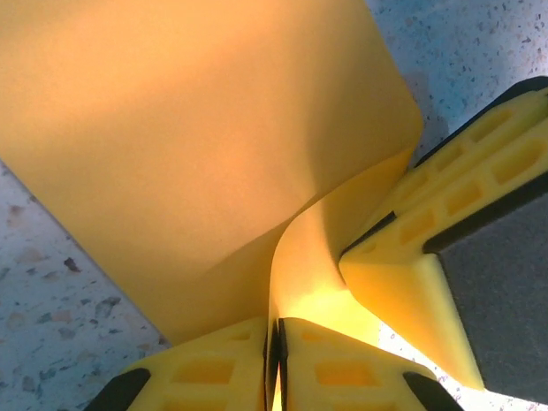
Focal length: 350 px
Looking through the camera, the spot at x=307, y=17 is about 9.0 cm away.
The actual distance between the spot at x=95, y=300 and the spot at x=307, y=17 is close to 8.6 cm.
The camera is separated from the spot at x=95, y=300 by 7.4 cm.
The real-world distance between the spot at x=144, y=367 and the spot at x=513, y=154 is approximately 8.2 cm.
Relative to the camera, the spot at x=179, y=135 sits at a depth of 7.9 cm.
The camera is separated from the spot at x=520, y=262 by 5.7 cm.
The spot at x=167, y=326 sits 8.2 cm from the camera.
